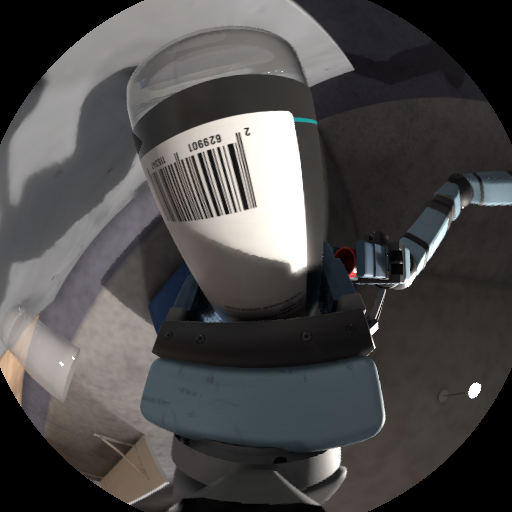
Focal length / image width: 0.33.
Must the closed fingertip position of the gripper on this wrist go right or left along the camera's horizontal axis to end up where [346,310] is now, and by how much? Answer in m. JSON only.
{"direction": "right", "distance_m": 0.034}

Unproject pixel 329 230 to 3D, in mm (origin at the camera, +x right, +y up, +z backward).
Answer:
(469, 163, -996)

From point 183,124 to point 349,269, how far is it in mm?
210

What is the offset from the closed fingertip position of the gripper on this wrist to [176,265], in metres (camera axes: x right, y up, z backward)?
(-0.221, -0.017, -0.288)

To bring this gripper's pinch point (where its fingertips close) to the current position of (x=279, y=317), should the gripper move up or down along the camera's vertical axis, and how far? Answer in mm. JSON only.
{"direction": "down", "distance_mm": 22}

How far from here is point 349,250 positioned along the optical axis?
18.1 cm

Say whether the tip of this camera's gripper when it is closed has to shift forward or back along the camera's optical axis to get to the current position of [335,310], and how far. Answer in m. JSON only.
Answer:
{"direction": "back", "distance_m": 0.053}

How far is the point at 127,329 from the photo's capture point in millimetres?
325

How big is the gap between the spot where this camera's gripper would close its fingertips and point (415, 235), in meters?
0.324

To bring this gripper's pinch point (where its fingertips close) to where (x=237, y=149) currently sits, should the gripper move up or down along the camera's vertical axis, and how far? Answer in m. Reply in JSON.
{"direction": "up", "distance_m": 0.034}

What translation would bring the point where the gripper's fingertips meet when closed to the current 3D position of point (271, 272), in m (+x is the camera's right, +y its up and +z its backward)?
(-0.001, 0.003, 0.072)

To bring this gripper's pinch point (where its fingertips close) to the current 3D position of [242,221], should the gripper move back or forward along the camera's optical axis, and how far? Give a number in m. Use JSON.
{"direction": "back", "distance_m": 0.085}

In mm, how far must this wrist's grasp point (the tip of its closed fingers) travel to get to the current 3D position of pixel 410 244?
305

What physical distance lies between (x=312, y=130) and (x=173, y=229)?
0.192 feet

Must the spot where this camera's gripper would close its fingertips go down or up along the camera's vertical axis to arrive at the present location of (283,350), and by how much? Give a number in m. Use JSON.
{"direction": "down", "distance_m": 0.025}

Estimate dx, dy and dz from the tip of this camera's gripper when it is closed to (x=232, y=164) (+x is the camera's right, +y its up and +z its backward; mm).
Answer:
(-12, 31, 94)

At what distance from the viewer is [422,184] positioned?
27.10 inches

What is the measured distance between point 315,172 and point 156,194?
5.4 centimetres

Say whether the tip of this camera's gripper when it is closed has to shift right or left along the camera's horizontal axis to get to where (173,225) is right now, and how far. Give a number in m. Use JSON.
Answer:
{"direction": "left", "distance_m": 0.036}

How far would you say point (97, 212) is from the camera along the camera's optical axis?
180 millimetres
